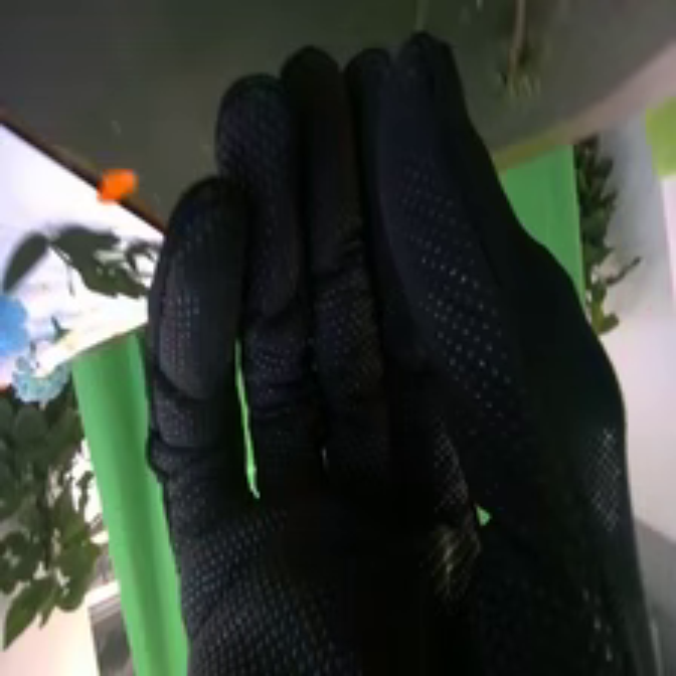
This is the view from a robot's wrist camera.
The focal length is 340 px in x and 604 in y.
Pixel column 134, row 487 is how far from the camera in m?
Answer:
I'd estimate 1.33 m.
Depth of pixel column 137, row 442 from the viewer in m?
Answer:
Pixel column 137, row 442 sits about 1.33 m away.
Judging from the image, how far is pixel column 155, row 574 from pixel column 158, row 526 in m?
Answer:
It's about 0.11 m.
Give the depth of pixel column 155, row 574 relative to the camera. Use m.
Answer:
1.34 m from the camera.
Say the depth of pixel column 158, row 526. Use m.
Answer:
It's about 1.34 m away.
